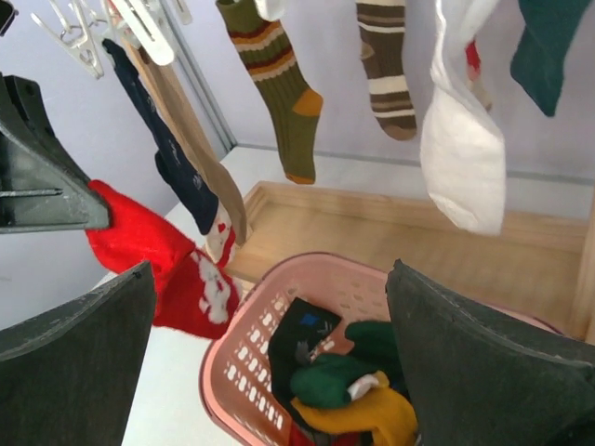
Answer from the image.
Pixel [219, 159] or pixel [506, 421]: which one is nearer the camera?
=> Of pixel [219, 159] and pixel [506, 421], nearest the camera position is pixel [506, 421].
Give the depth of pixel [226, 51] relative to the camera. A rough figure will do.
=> In this image, the depth of pixel [226, 51] is roughly 87 centimetres.
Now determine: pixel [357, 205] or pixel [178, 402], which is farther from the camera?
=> Of pixel [357, 205] and pixel [178, 402], the camera is farther from pixel [357, 205].
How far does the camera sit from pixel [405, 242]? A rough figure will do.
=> The z-distance from the camera to pixel [405, 242] is 63 centimetres.
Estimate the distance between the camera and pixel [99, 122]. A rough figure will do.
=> The distance between the camera and pixel [99, 122] comes out to 83 centimetres.
